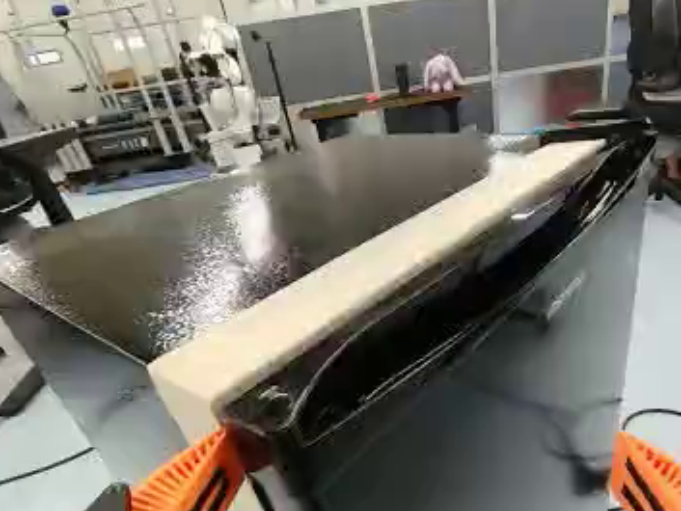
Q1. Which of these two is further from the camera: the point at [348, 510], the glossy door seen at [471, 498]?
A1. the glossy door seen at [471, 498]

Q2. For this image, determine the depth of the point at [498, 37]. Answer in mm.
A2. 3474 mm

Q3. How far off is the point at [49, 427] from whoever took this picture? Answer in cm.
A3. 165.3 cm

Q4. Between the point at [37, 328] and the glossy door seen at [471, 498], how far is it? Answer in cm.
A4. 30.5 cm

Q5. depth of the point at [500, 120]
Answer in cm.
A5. 366.5 cm

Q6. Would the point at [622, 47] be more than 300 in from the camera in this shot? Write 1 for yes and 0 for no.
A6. 0

